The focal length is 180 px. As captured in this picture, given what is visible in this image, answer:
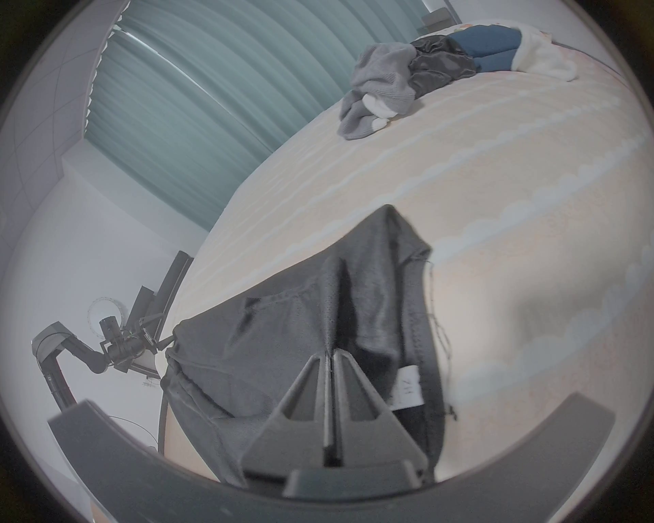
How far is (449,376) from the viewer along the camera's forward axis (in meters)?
0.07

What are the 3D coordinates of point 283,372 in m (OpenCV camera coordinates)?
(-0.032, 0.082, 0.116)

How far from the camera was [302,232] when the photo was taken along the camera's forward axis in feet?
0.71

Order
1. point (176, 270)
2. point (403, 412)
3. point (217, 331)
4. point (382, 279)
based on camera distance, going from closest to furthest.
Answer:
point (403, 412) < point (382, 279) < point (217, 331) < point (176, 270)

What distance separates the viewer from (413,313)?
0.09m

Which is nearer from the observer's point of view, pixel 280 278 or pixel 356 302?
pixel 356 302

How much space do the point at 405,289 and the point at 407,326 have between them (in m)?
0.02

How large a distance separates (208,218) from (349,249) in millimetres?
2654

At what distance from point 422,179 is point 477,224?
7.0 centimetres

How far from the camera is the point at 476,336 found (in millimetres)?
67

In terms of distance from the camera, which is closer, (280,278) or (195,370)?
(280,278)

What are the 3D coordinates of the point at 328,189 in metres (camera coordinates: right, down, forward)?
(0.002, -0.099, 0.234)

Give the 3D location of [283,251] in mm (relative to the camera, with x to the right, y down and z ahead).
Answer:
(-56, -13, 224)

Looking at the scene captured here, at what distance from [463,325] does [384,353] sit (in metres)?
0.04

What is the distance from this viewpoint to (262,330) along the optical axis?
152 mm

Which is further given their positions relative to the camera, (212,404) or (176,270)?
(176,270)

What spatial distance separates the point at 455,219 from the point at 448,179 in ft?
0.14

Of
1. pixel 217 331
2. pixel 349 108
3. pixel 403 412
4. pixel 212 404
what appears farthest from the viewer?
pixel 349 108

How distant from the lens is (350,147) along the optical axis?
269 mm

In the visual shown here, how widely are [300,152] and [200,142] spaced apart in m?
1.60

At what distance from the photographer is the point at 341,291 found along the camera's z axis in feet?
0.38

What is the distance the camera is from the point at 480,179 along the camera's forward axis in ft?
0.33

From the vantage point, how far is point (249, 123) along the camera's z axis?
1.18 meters
